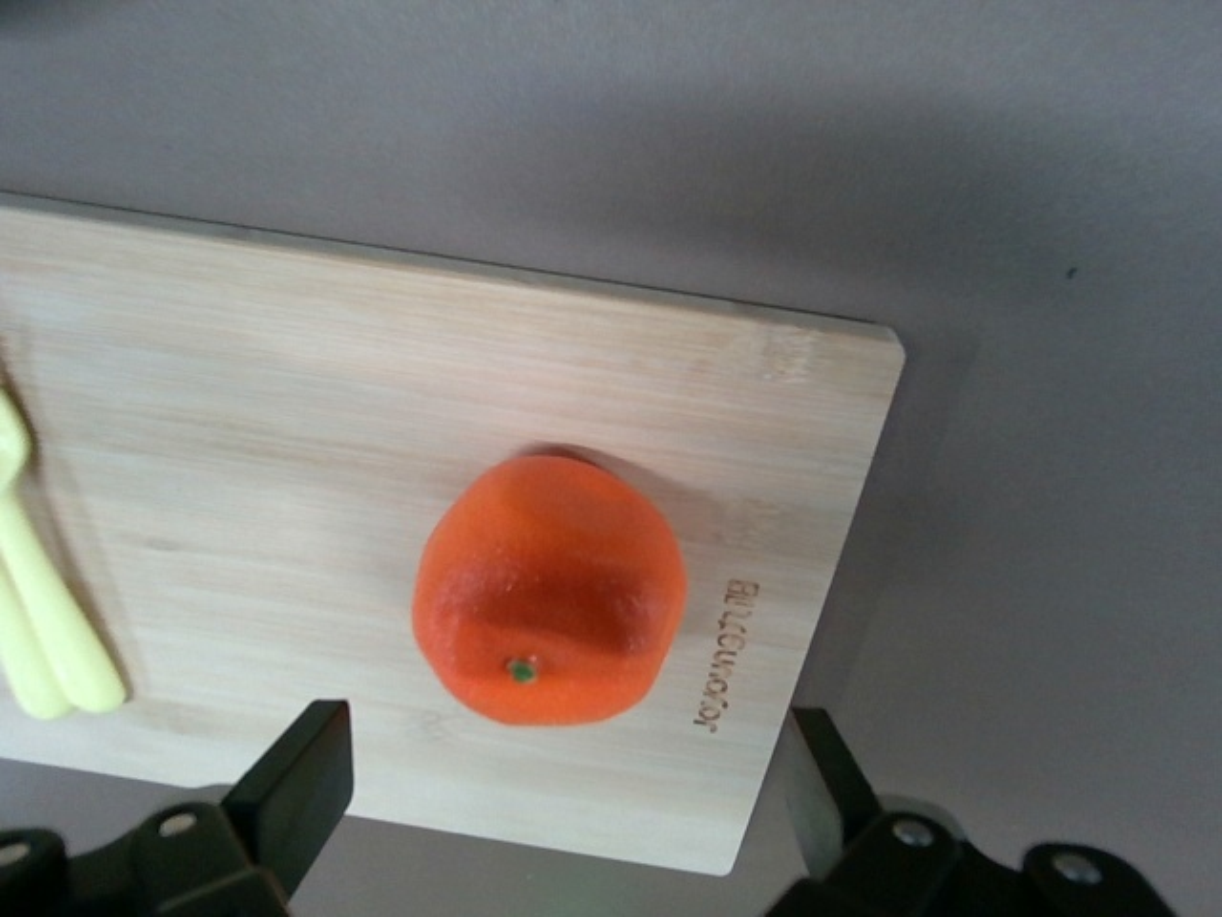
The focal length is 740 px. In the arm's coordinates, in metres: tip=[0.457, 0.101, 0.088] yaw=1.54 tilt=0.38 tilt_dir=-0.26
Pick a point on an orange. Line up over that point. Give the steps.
Orange: pixel (548, 600)
Going straight down, the gripper lands at: (584, 669)
Offset right in the picture ≈ -0.008 m
Offset up in the picture ≈ 0.021 m
Picture right, in the arm's axes = (cos(yaw), sin(yaw)) = (cos(1.54), sin(1.54)) = (0.031, 1.000)
Picture up, in the arm's axes = (-sin(yaw), cos(yaw)) = (-1.000, 0.031)
Move = offset right × picture right + offset up × picture up = -0.008 × (0.031, 1.000) + 0.021 × (-1.000, 0.031) = (-0.021, -0.007) m
Target = tip + move = (0.457, 0.101) + (-0.021, -0.007) = (0.436, 0.094) m
Length of the move = √((-0.021)² + (-0.007)²) = 0.022 m
Lined up before moving (within 0.02 m)? 0.022 ≥ 0.02, so no
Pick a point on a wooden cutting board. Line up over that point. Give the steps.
Wooden cutting board: pixel (260, 411)
Going straight down, the gripper lands at: (584, 669)
Offset right in the picture ≈ -0.103 m
Offset up in the picture ≈ 0.048 m
Picture right, in the arm's axes = (cos(yaw), sin(yaw)) = (cos(1.54), sin(1.54)) = (0.031, 1.000)
Picture up, in the arm's axes = (-sin(yaw), cos(yaw)) = (-1.000, 0.031)
Move = offset right × picture right + offset up × picture up = -0.103 × (0.031, 1.000) + 0.048 × (-1.000, 0.031) = (-0.051, -0.102) m
Target = tip + move = (0.457, 0.101) + (-0.051, -0.102) = (0.406, -0.001) m
Length of the move = √((-0.051)² + (-0.102)²) = 0.114 m
Lined up before moving (within 0.02 m)? 0.114 ≥ 0.02, so no
